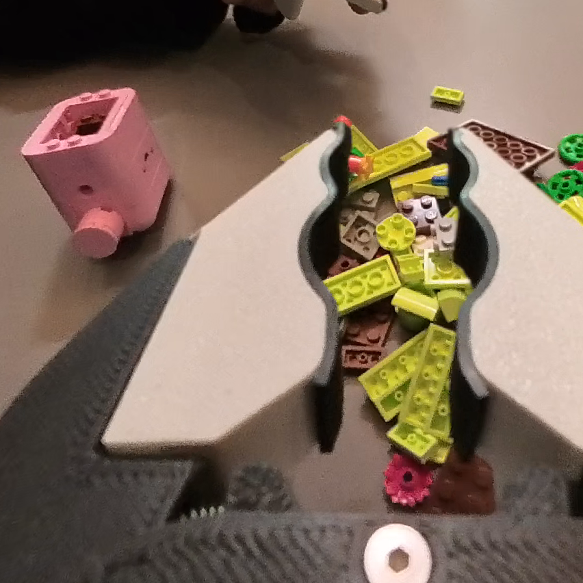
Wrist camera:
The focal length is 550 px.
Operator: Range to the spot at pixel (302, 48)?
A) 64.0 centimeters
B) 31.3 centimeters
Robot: B
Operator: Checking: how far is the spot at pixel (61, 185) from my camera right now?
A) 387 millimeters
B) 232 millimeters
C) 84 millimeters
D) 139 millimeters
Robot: B
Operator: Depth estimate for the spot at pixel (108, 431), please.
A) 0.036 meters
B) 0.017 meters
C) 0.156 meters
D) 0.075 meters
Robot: D
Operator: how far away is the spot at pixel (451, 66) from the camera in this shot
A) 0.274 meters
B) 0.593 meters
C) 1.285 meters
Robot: A
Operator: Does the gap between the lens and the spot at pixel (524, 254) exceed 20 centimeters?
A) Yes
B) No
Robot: B
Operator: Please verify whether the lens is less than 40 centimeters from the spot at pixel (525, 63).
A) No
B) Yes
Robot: B
